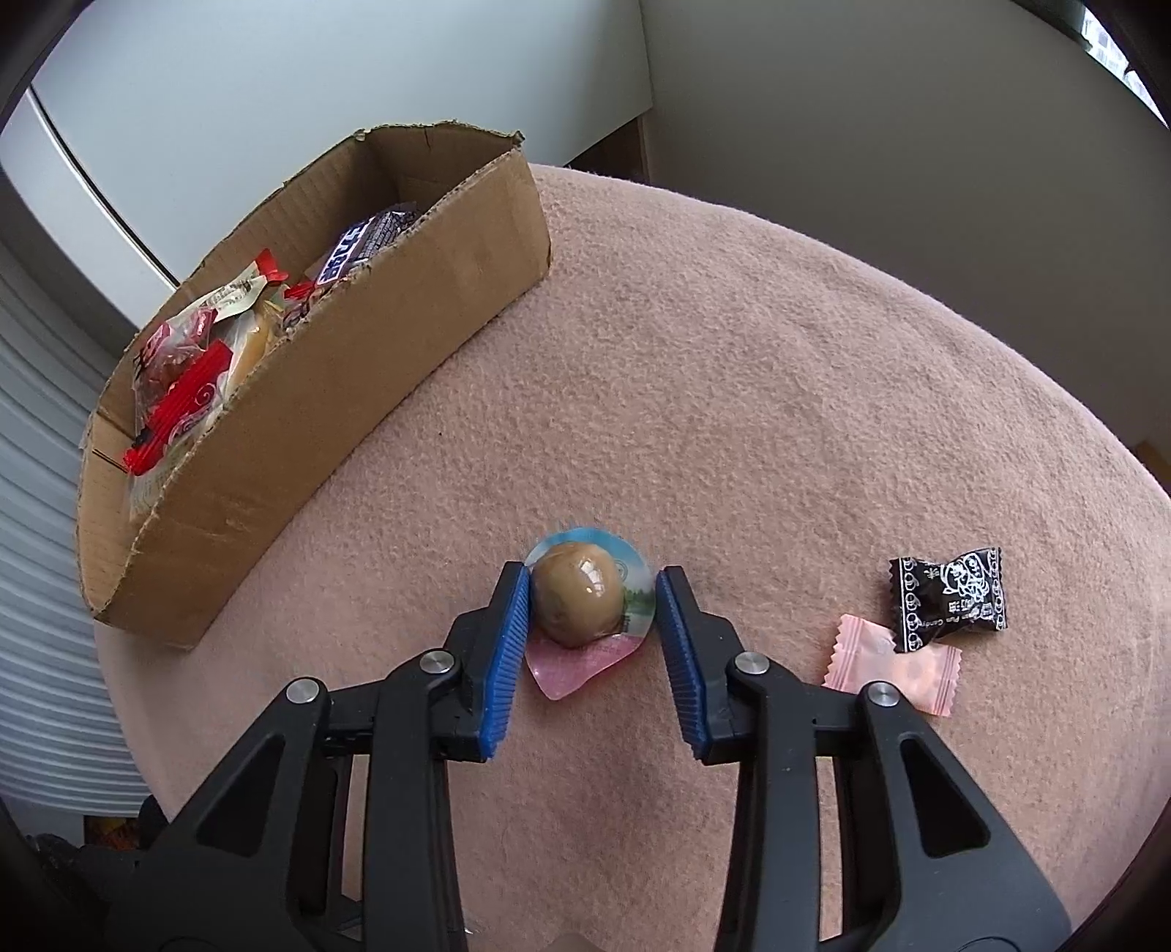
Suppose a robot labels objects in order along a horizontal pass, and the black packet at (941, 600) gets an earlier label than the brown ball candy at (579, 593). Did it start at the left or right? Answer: Right
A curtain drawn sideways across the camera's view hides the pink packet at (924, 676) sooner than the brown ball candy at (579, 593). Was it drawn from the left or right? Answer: Right
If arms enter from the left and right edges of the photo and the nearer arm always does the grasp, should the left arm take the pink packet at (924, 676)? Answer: No
